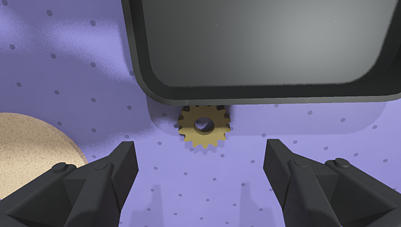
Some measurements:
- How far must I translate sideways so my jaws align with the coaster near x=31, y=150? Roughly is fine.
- left: 0.13 m
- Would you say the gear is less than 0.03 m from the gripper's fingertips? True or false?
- false
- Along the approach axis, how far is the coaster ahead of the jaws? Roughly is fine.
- 0.05 m
